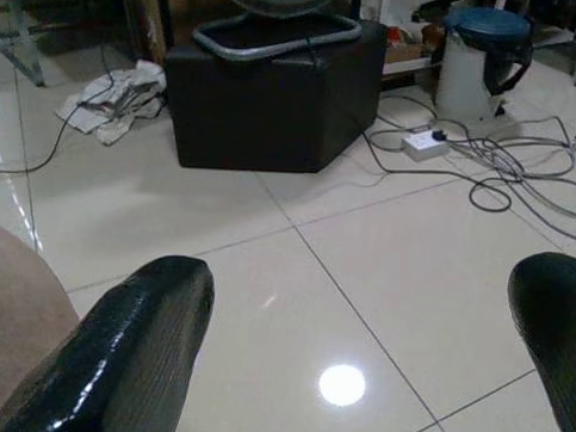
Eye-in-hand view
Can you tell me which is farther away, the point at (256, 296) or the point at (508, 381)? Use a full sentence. Of the two, the point at (256, 296) and the point at (508, 381), the farther is the point at (256, 296).
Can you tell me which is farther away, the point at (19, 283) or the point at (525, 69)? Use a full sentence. Of the two, the point at (19, 283) and the point at (525, 69), the farther is the point at (525, 69).
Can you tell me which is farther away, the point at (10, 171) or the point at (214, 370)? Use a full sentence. Of the two, the point at (10, 171) and the point at (214, 370), the farther is the point at (10, 171).
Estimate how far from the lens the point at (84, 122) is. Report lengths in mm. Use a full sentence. From the look of it, the point at (84, 122) is 1512 millimetres from the camera.
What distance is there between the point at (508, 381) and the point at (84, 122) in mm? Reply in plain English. Straight-line distance, the point at (508, 381) to the point at (84, 122): 1331 millimetres.
